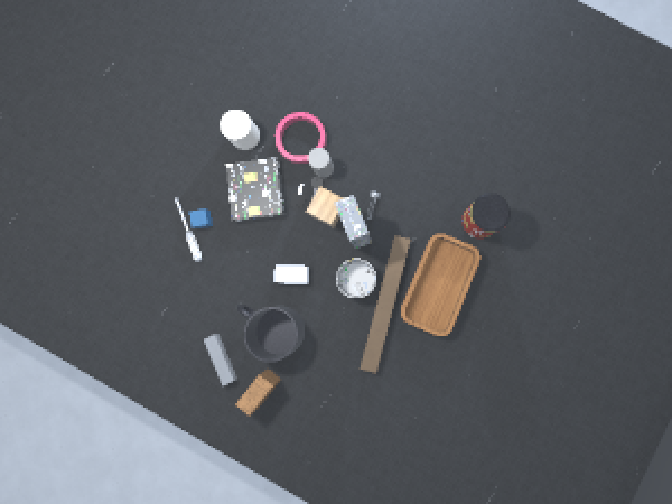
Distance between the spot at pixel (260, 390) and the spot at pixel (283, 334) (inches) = 4.5
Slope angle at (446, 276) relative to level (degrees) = 0
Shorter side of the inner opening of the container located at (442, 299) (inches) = 3.3
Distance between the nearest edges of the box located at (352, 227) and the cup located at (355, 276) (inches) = 0.8
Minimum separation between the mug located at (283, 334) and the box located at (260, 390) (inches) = 1.0
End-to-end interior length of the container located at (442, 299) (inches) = 6.3
